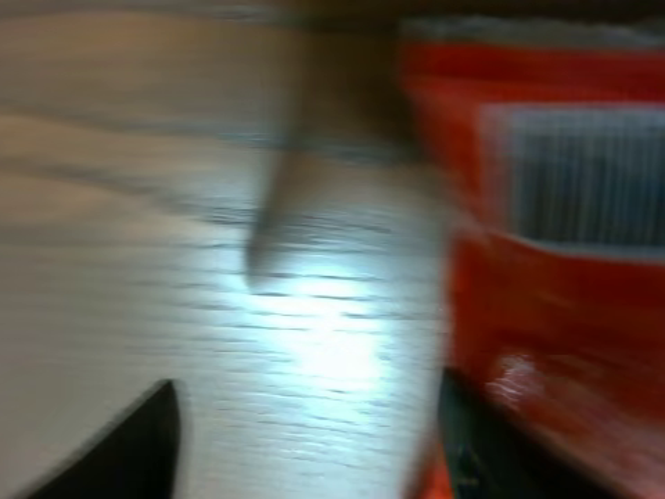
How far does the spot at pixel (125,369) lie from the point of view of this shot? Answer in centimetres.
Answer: Close to 13.4 centimetres.
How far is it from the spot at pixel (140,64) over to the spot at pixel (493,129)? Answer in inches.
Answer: 3.0 inches
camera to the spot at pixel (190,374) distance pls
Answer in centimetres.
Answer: Around 13.2 centimetres.
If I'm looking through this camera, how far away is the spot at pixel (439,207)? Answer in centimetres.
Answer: Roughly 10.2 centimetres.
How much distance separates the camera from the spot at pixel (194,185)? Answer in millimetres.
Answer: Roughly 105 millimetres from the viewpoint.
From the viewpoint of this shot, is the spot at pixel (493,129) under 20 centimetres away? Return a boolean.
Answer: True
